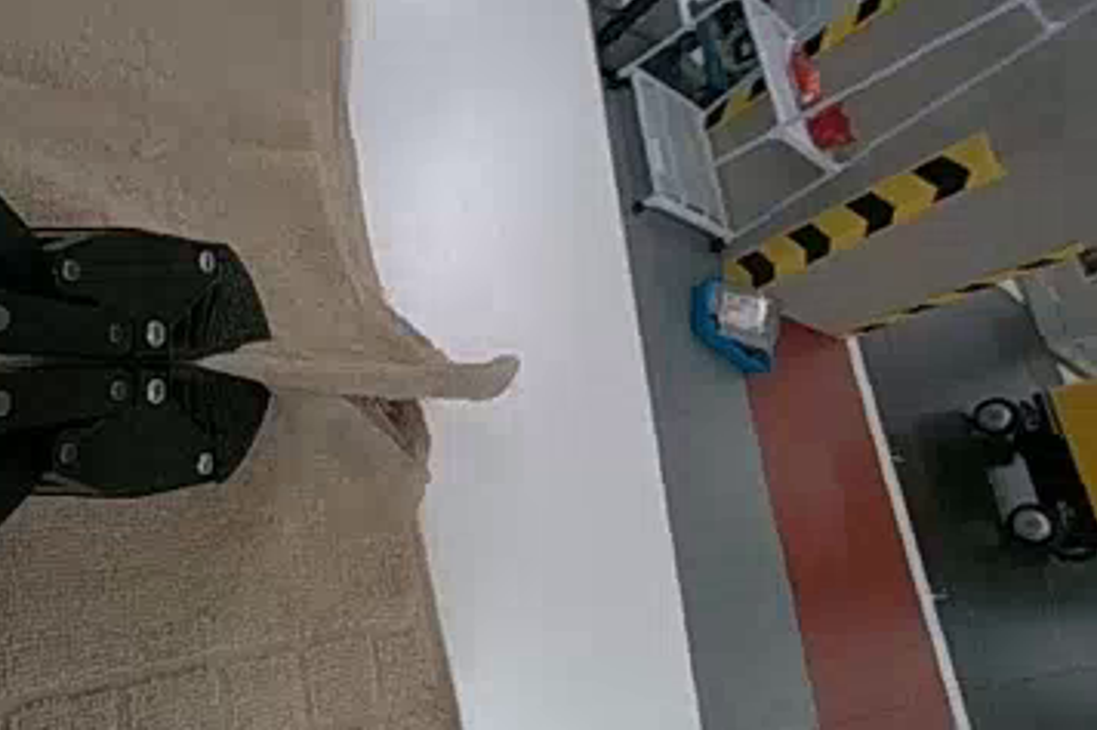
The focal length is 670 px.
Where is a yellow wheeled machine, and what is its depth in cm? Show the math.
Location: (1064, 475)
Edges: (1054, 391), (1083, 557)
Apparent span = √((1083 − 1054)² + (557 − 391)²) = 169 px
Real span ≈ 81.4 cm
Distance = focal length × real span / apparent span = 670 × 81.4 / 169 = 322.7 cm
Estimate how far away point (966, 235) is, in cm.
204.9
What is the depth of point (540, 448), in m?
0.369
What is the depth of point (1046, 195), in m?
1.881
